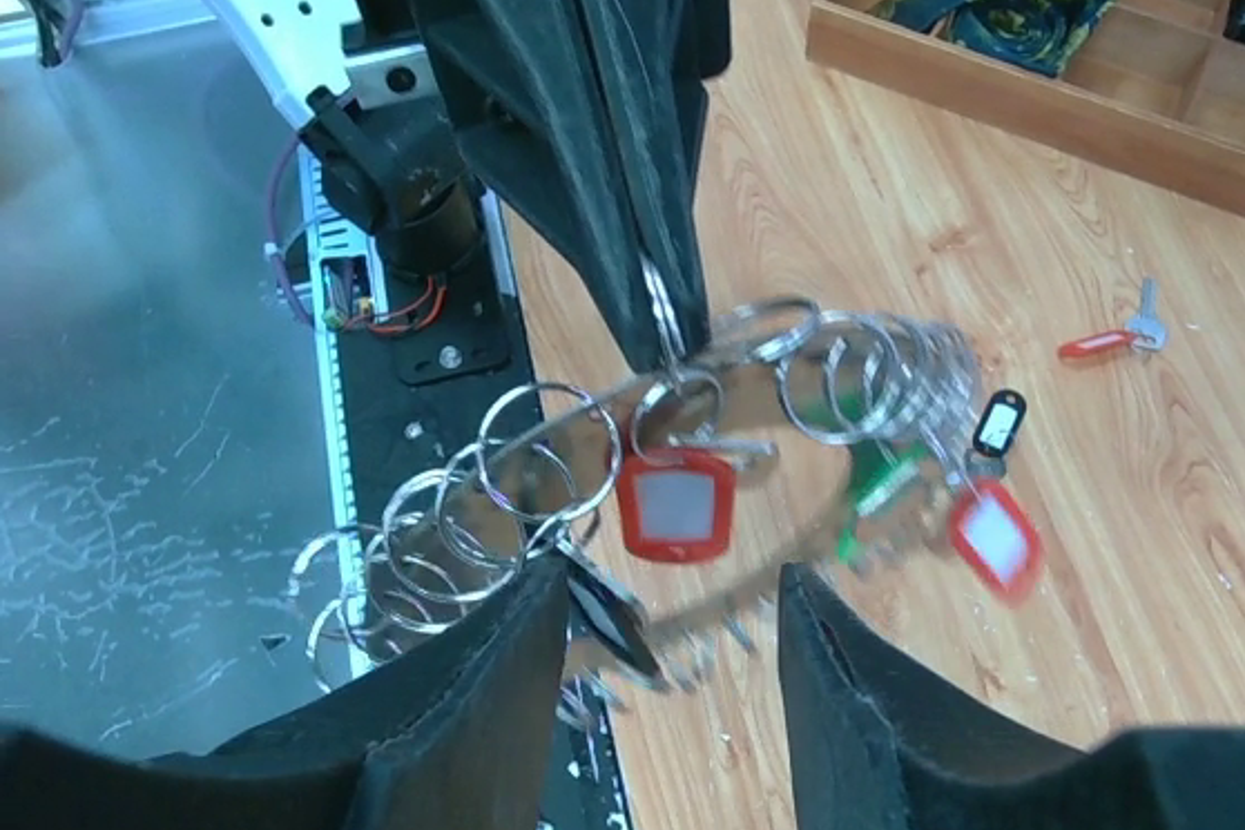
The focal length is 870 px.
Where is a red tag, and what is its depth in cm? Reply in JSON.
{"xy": [1118, 340], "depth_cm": 53.6}
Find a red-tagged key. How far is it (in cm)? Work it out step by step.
Location: (677, 496)
Edge pixels: (619, 506), (732, 506)
Span in the image = 732 − 619 = 113 px
True span ≈ 1.9 cm
Distance = focal length × true span / span in the image = 870 × 1.9 / 113 = 14.6 cm
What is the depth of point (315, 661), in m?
0.472
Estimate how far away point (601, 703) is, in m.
0.469
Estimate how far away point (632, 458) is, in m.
0.139
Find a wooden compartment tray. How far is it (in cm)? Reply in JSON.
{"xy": [1163, 101], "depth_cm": 60.5}
